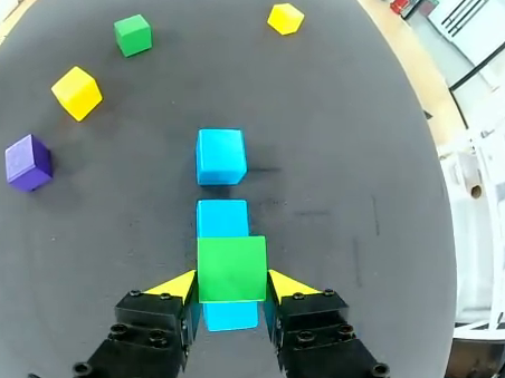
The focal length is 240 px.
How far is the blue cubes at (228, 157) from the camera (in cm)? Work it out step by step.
Physical span ~ 3.2 cm
Edge pixels: (196, 157), (246, 157)
Span in the image = 246 - 196 = 50 px
Distance = focal length * physical span / span in the image = 240 * 3.2 / 50 = 15.4 cm
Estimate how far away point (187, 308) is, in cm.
8.0
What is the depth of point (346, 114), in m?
0.229
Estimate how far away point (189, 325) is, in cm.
8.0
